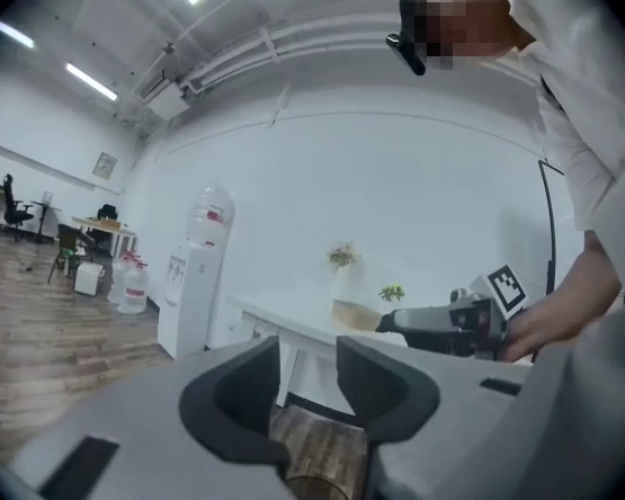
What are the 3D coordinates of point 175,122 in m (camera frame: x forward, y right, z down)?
(2.400, -2.817, -2.685)

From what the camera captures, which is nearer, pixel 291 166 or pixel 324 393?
pixel 324 393

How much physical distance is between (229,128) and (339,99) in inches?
49.56

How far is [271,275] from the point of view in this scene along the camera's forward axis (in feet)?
3.573

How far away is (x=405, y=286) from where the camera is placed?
844 millimetres

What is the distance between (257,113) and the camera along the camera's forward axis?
150.8 centimetres

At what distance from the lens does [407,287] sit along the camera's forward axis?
84.1 centimetres

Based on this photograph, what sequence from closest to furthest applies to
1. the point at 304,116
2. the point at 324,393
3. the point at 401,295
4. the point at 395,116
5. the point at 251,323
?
1. the point at 251,323
2. the point at 401,295
3. the point at 324,393
4. the point at 395,116
5. the point at 304,116

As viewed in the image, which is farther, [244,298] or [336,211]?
[336,211]

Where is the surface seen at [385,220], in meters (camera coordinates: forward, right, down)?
(0.941, 0.428, -0.176)

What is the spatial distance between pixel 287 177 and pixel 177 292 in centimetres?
114.2

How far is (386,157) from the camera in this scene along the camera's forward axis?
3.297 ft

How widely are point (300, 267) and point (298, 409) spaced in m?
0.932

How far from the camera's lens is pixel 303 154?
3.932 feet

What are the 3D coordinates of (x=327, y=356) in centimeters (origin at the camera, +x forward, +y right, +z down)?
(36.2, 3.6, 25.5)

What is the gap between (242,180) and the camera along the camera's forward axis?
1.336m

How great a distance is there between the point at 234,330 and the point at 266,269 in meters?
0.522

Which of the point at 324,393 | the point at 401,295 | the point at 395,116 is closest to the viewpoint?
the point at 401,295

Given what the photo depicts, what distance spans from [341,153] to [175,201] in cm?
192.8

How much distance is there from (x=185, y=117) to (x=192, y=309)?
11.645 ft

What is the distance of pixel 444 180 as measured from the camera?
872 mm

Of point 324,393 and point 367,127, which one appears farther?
point 367,127

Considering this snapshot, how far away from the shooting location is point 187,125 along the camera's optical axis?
208.2cm
